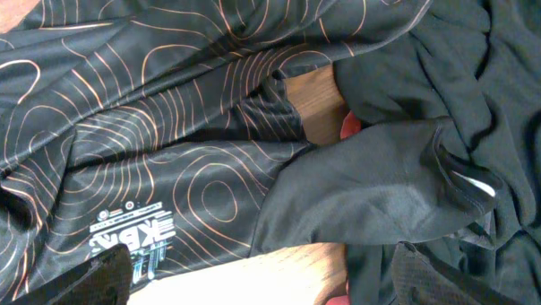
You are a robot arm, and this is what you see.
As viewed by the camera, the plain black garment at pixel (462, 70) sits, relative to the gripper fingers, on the right.
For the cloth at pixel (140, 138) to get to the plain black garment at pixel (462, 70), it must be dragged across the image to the right.
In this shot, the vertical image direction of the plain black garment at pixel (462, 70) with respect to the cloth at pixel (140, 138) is up.
